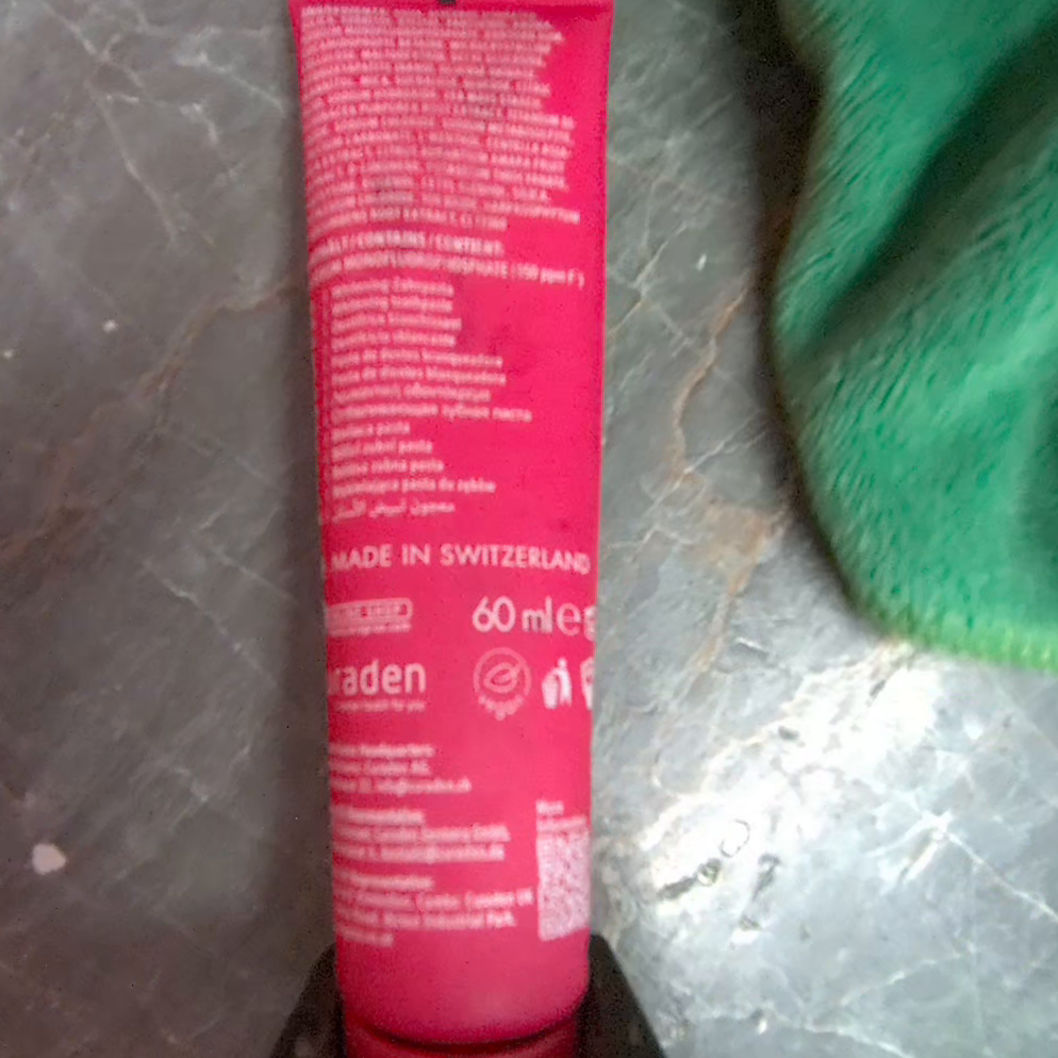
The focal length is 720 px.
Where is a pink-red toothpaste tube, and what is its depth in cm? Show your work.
Location: (450, 68)
Endpoints: (320, 508), (598, 504)
Span in the image = √((598 - 320)² + (508 - 504)²) = 278 px
True span ≈ 3.3 cm
Depth = focal length × true span / span in the image = 720 × 3.3 / 278 = 8.5 cm
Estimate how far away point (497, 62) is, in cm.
9.2
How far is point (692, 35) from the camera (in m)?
0.106
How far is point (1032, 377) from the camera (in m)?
0.091
